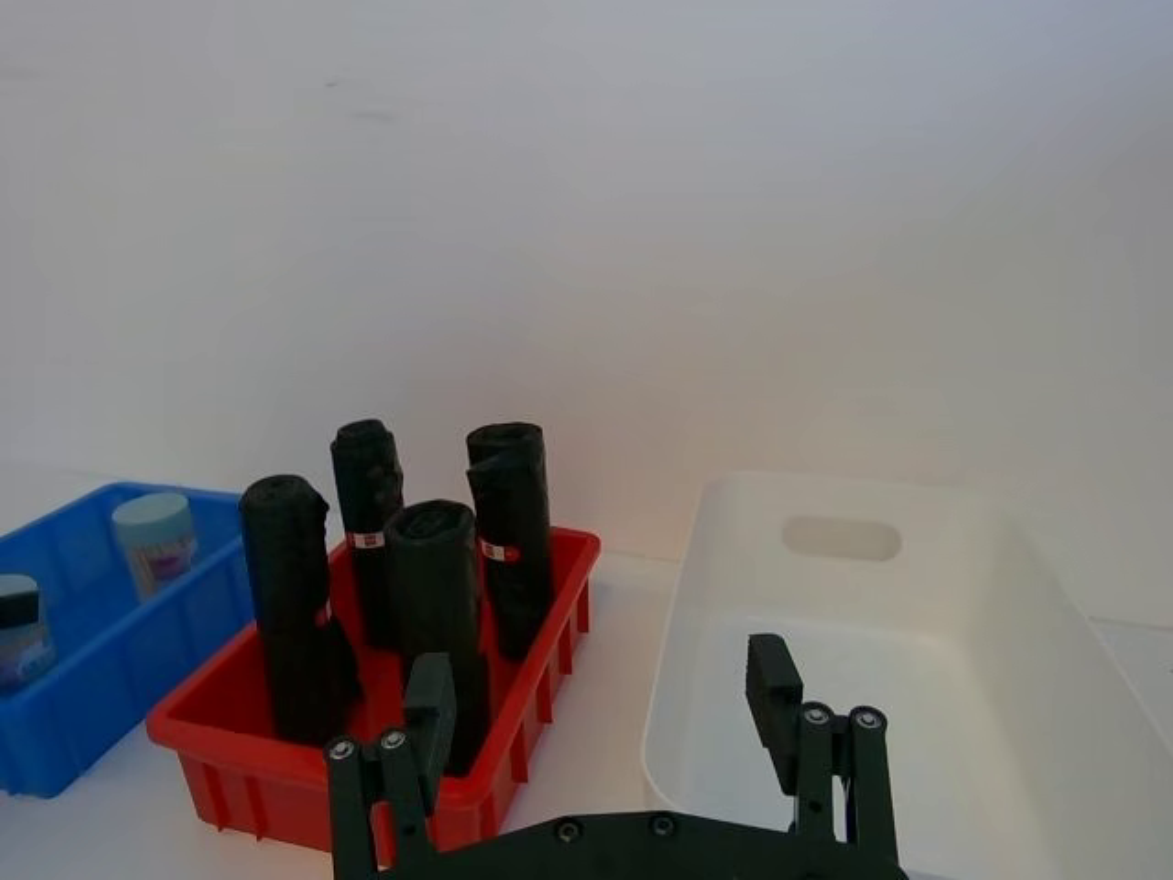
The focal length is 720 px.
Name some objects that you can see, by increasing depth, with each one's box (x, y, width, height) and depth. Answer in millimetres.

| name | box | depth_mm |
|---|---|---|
| black garbage bag roll | [389, 500, 100, 276] | 327 |
| red plastic basket | [147, 528, 454, 336] | 340 |
| white plastic bin | [643, 473, 530, 407] | 385 |
| black garbage bag roll | [238, 475, 123, 269] | 393 |
| blue plastic basket | [0, 482, 253, 316] | 416 |
| black garbage bag roll | [467, 424, 87, 238] | 428 |
| black garbage bag roll | [330, 418, 73, 231] | 449 |
| small plastic jar | [112, 493, 84, 108] | 515 |

